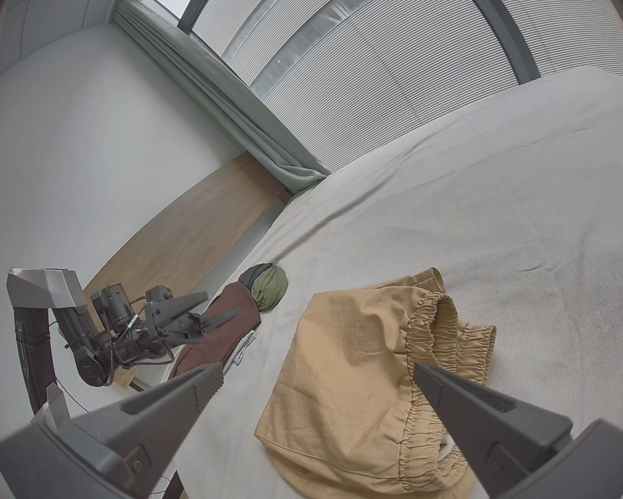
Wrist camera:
**Which lies at the greater depth: pixel (314, 378) or pixel (268, 154)?**
pixel (268, 154)

**Okay, pixel (309, 245) versus pixel (357, 366): which one's closer to the camera?**
pixel (357, 366)

**distance camera pixel (160, 121)**
99.5 centimeters

**I'd like the distance from the camera to pixel (161, 318).**
20.4 centimeters

**How far would I have to move to get from pixel (160, 121) to pixel (357, 366) in a straight line?**
158.5 centimeters

**Kindly provide the distance between pixel (384, 185) and pixel (268, 154).**
93.3 centimeters

